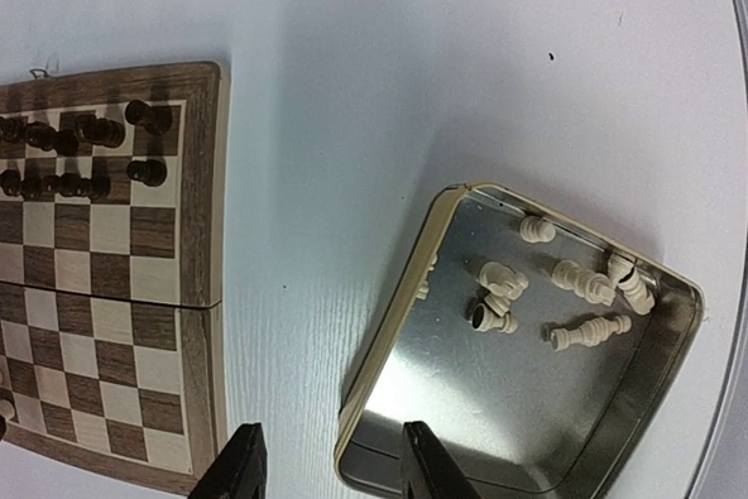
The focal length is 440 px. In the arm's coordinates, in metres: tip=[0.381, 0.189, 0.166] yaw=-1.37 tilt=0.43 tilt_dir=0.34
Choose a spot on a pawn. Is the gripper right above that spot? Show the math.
Pawn: pixel (147, 171)
Where the gripper would land: (350, 298)
Gap right in the picture ≈ -0.108 m
Gap up in the picture ≈ 0.077 m
Picture right, in the arm's axes = (cos(yaw), sin(yaw)) = (cos(-1.37), sin(-1.37)) = (0.199, -0.980)
Picture up, in the arm's axes = (-sin(yaw), cos(yaw)) = (0.980, 0.199)
Move = gap right × picture right + gap up × picture up = -0.108 × (0.199, -0.980) + 0.077 × (0.980, 0.199) = (0.054, 0.121) m
Goal = tip + move = (0.381, 0.189) + (0.054, 0.121) = (0.435, 0.310) m
Distance to move = √(0.054² + 0.121²) = 0.133 m
Lined up (within 0.02 m)? 0.133 ≥ 0.02, so no
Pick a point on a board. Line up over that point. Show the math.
Board: pixel (90, 300)
Where the gripper would land: (350, 298)
Gap right in the picture ≈ -0.165 m
Gap up in the picture ≈ 0.000 m
Picture right, in the arm's axes = (cos(yaw), sin(yaw)) = (cos(-1.37), sin(-1.37)) = (0.199, -0.980)
Picture up, in the arm's axes = (-sin(yaw), cos(yaw)) = (0.980, 0.199)
Move = gap right × picture right + gap up × picture up = -0.165 × (0.199, -0.980) + 0.000 × (0.980, 0.199) = (-0.033, 0.162) m
Goal = tip + move = (0.381, 0.189) + (-0.033, 0.162) = (0.348, 0.351) m
Distance to move = √((-0.033)² + 0.162²) = 0.165 m
Lined up to begin with (within 0.02 m)? 0.165 ≥ 0.02, so no
